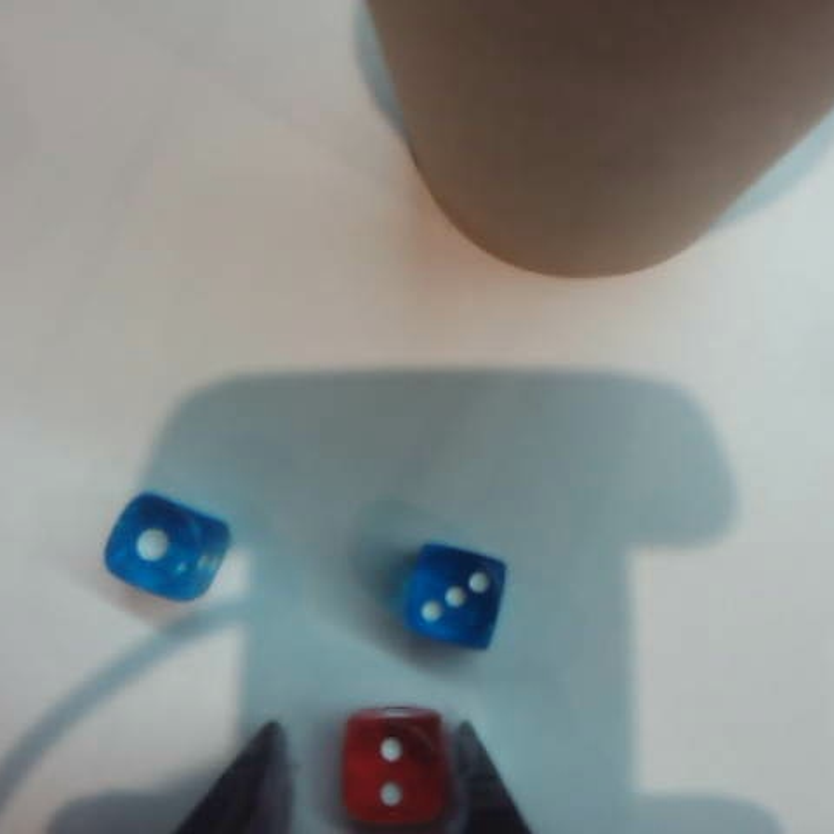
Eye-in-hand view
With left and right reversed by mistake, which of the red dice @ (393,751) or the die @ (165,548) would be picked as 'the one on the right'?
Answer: The die.
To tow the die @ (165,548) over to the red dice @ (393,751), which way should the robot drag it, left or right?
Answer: Right.
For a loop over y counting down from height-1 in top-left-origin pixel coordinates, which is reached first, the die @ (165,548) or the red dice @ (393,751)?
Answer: The red dice.
